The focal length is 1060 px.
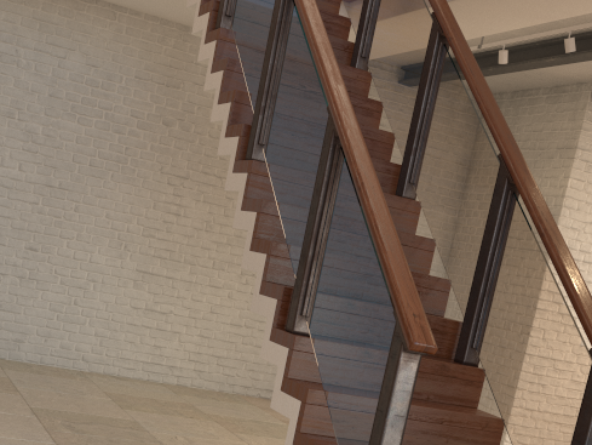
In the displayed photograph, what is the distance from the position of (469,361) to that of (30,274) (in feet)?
15.3

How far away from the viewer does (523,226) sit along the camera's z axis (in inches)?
193

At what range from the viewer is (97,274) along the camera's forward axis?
8810 millimetres

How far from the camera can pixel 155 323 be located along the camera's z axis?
9.00 metres

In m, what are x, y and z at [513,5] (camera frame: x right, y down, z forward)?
(1.23, -1.18, 6.41)

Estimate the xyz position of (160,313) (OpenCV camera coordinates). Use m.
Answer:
(-1.15, 0.76, 9.01)

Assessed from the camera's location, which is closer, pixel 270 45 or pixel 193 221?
pixel 270 45

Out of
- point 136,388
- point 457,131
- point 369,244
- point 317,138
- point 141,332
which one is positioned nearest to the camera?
point 369,244

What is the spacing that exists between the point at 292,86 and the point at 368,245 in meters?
1.38

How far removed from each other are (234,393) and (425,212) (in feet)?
13.2

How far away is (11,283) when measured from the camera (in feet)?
28.1

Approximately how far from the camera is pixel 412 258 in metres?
5.65

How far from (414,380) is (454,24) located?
2722 mm

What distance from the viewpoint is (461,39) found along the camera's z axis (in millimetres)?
5859

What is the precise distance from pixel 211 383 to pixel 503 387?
15.8 feet

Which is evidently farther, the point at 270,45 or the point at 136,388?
the point at 136,388

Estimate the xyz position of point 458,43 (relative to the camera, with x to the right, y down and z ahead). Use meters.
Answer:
(0.84, -0.89, 5.80)

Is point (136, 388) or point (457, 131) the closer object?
point (457, 131)

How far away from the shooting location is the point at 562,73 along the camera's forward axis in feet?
28.4

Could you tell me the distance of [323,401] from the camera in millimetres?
4406

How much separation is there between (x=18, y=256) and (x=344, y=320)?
490 cm

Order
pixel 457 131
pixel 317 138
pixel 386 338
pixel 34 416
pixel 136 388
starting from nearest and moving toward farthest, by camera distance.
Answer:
1. pixel 386 338
2. pixel 317 138
3. pixel 457 131
4. pixel 34 416
5. pixel 136 388

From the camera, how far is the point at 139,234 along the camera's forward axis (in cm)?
893
